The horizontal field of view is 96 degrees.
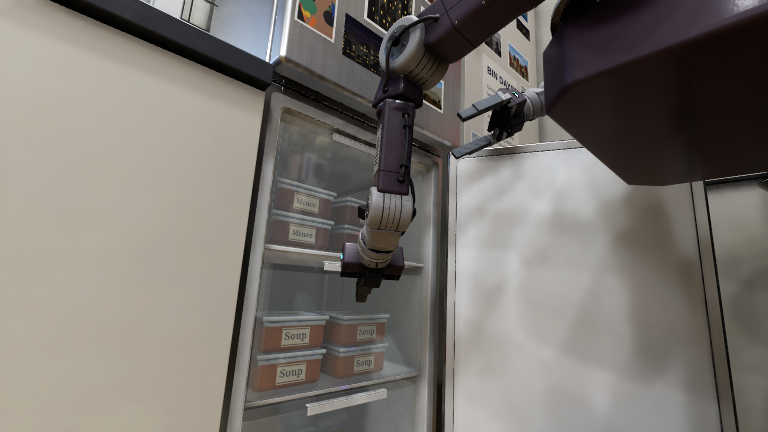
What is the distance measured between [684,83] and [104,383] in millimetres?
704

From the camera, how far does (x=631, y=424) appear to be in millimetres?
657

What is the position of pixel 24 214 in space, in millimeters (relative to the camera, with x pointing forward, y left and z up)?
(382, 399, 2)

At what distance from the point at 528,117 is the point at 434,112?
22.6 cm

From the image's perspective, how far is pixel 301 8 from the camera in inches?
25.04

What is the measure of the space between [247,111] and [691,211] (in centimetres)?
86.5

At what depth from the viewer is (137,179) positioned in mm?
456

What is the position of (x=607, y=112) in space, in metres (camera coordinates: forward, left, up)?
(0.384, -0.249, 0.116)

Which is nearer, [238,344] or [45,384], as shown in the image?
[45,384]

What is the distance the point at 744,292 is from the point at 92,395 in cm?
145.4

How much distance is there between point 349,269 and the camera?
0.611 m

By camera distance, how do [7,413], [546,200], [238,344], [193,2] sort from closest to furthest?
[7,413], [238,344], [546,200], [193,2]

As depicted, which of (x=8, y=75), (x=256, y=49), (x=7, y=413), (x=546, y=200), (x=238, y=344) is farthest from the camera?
(x=546, y=200)

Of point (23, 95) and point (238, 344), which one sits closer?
point (23, 95)

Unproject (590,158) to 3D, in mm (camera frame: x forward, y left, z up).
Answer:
(779, -467, 130)

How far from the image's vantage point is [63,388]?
1.273ft

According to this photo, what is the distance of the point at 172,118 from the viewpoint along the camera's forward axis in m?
0.492

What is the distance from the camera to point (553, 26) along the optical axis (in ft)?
1.223

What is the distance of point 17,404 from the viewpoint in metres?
0.363

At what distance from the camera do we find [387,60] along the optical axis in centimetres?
52.2

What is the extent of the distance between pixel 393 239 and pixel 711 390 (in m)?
0.647

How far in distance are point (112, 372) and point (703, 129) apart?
76.8 cm

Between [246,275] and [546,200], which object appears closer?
[246,275]
